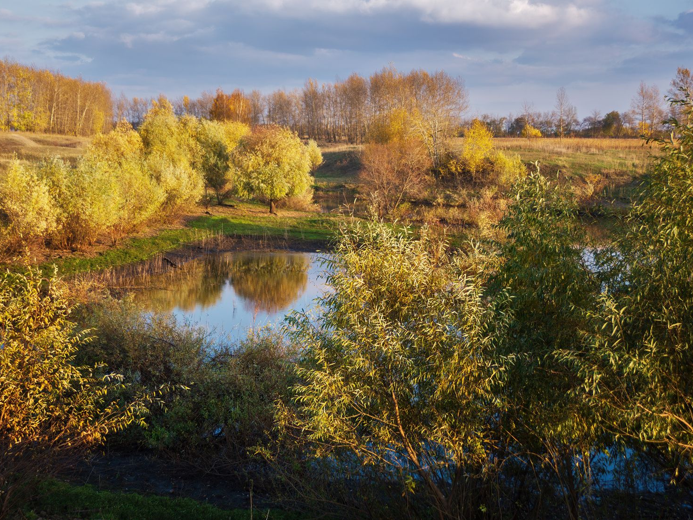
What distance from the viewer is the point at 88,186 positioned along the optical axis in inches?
1152

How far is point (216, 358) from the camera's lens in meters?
15.1

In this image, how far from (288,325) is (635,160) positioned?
53.0 meters

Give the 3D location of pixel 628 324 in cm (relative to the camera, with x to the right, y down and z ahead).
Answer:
(370, 84, 798)

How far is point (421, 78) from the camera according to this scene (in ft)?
255

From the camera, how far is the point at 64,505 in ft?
32.2

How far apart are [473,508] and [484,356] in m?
2.44

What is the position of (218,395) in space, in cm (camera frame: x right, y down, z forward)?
(-286, 302, 1310)

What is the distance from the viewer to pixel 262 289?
2839cm

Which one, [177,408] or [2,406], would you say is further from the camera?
[177,408]

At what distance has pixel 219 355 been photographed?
49.6ft

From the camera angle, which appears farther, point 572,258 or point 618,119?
point 618,119

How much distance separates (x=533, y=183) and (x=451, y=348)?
2974 millimetres

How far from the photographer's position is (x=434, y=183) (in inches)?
2151

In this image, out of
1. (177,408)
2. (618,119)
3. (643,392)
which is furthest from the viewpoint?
(618,119)

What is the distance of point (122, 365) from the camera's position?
562 inches

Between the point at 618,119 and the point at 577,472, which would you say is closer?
the point at 577,472

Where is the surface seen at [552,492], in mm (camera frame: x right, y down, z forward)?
(3125, 3533, 9201)

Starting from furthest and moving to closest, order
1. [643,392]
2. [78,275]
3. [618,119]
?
[618,119] > [78,275] > [643,392]

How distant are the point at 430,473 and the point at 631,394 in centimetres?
308

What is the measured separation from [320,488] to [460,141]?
56.2 meters

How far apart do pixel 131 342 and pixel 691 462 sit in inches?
464

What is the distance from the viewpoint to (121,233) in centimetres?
3417
